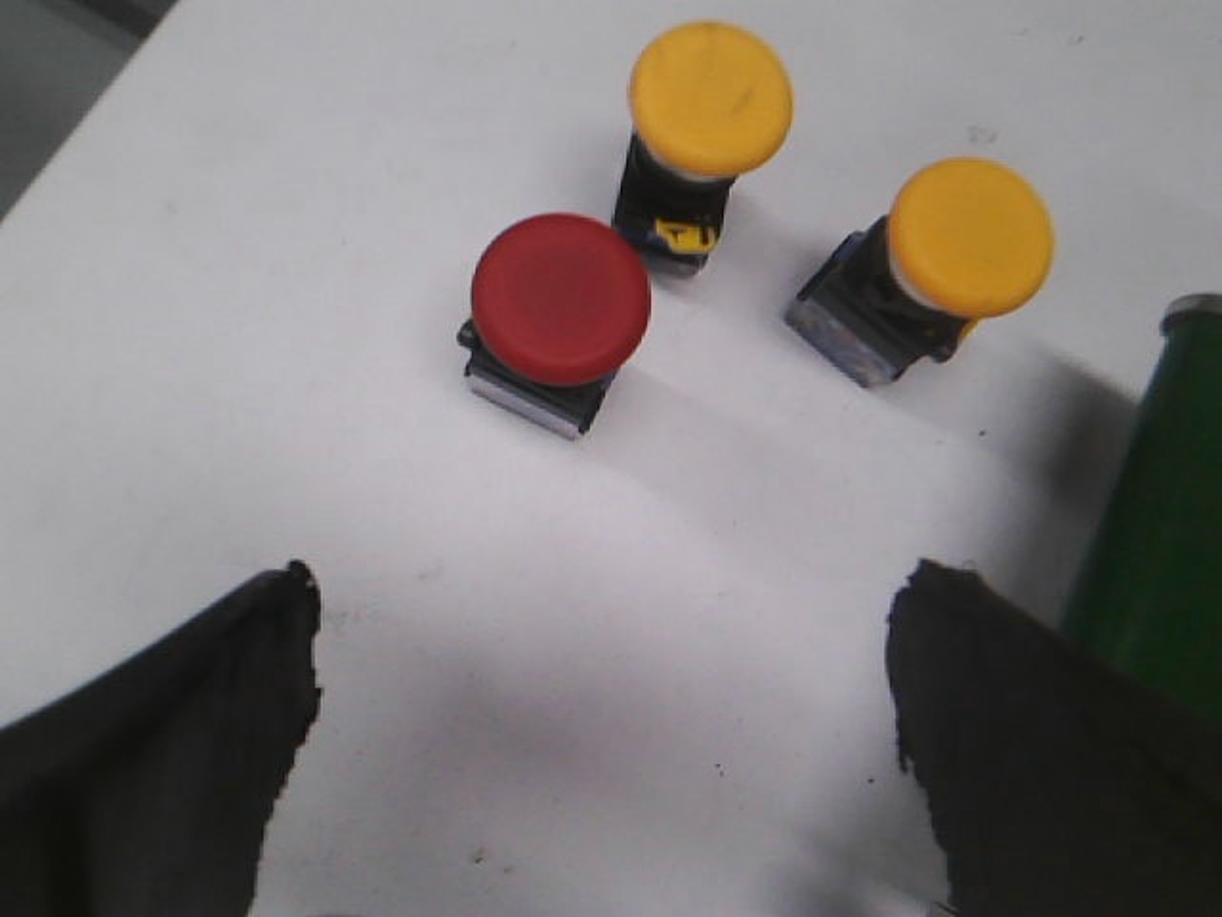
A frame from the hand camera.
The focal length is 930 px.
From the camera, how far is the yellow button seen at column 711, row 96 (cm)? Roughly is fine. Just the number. 21
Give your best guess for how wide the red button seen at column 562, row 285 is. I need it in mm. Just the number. 37
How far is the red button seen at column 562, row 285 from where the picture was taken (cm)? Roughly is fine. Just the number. 20
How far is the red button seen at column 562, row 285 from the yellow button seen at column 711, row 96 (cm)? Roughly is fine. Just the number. 6
